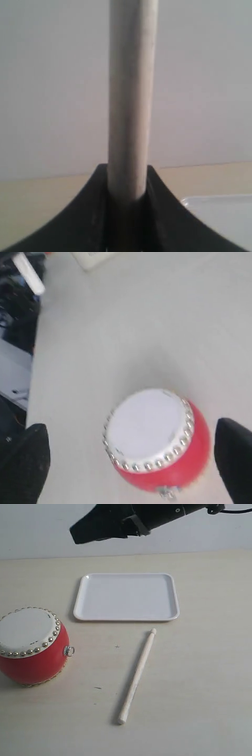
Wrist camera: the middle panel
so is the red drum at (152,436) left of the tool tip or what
no

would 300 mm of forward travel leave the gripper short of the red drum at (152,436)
no

